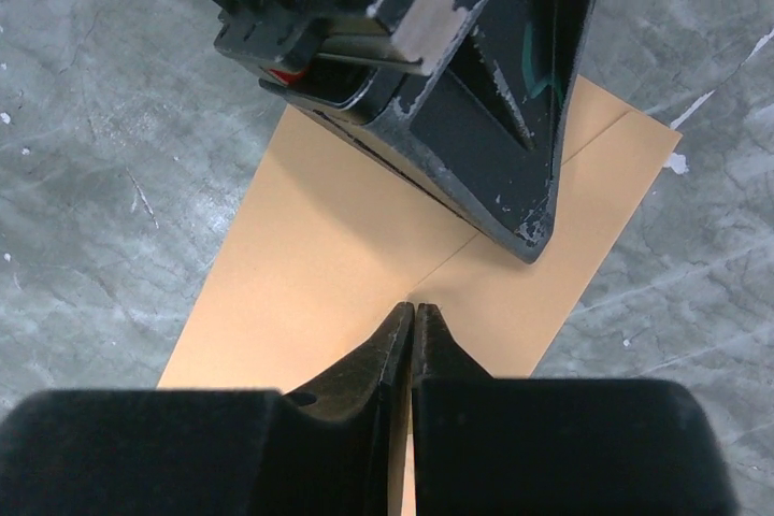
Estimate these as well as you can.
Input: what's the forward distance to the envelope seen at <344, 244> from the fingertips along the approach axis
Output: 0.7 in
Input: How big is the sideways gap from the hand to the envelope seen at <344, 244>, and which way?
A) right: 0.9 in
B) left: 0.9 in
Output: B)
